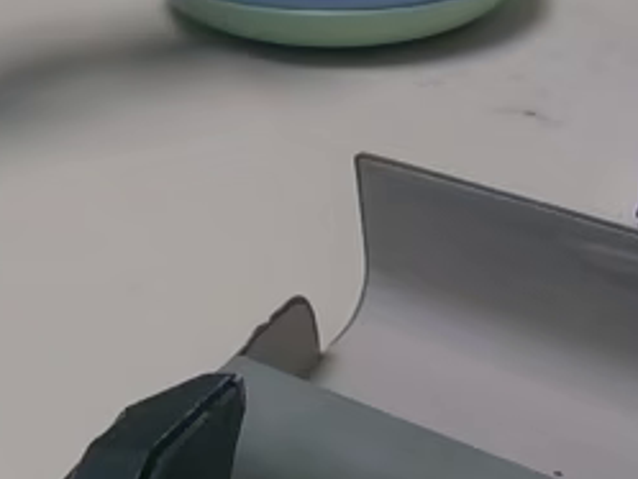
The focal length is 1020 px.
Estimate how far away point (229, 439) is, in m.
0.119
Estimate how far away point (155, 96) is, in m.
0.428
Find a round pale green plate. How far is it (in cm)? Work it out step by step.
Pixel: (301, 29)
Opposite edges: (183, 13), (493, 9)
Span in pixels = √((493 − 183)² + (13 − 9)²) = 310 px
Physical span ≈ 14.6 cm
Depth = focal length × physical span ÷ span in pixels = 1020 × 14.6 ÷ 310 = 48.0 cm
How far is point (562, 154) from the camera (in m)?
0.390
